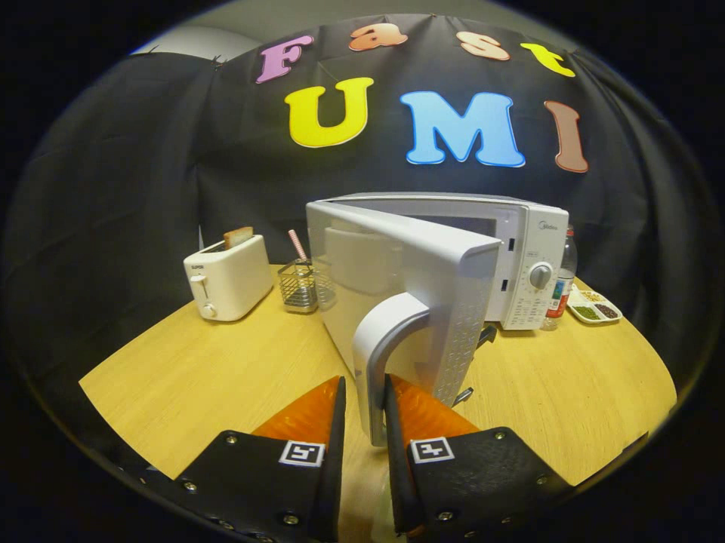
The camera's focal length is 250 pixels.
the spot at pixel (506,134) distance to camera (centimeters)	51.7
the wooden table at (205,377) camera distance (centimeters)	30.6
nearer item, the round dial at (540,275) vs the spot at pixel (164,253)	round dial at (540,275)
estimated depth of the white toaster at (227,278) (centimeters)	45.0
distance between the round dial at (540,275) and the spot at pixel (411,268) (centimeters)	29.6
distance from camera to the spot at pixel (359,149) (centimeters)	67.7
